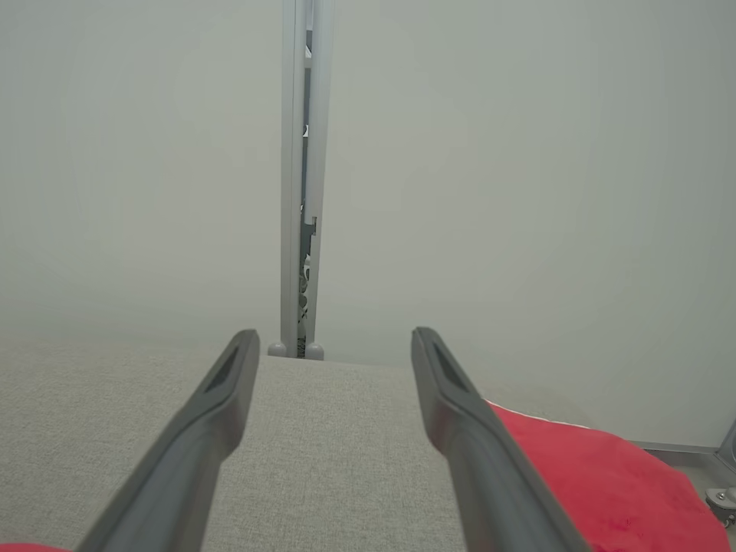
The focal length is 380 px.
Q: How much greater is the camera distance to point x=622, y=310 than to point x=673, y=504? Reply in plain English.
A: Subtracting the depth of point x=673, y=504 from that of point x=622, y=310 gives 458 mm.
Q: what depth is point x=110, y=354 at
Reply in plain English.
A: The depth of point x=110, y=354 is 421 mm.
Q: What distance separates point x=589, y=303 from the camera? Reply in plain English.
A: From where the picture was taken, point x=589, y=303 is about 732 mm away.
Q: Estimate the distance between the camera and point x=681, y=212. Reply in plain English.
A: Point x=681, y=212 lies at roughly 688 mm from the camera.
Q: i need the depth for point x=685, y=43
Reply in plain English.
A: The z-distance from the camera to point x=685, y=43 is 624 mm.
Q: Estimate how far from the lens point x=378, y=507 is. Reply in plain English.
A: The camera sees point x=378, y=507 at a depth of 257 mm.
Q: What is the true 3D distance from point x=622, y=310 to point x=589, y=303? Reply in plain English.
A: The Euclidean distance from point x=622, y=310 to point x=589, y=303 measures 62 mm.
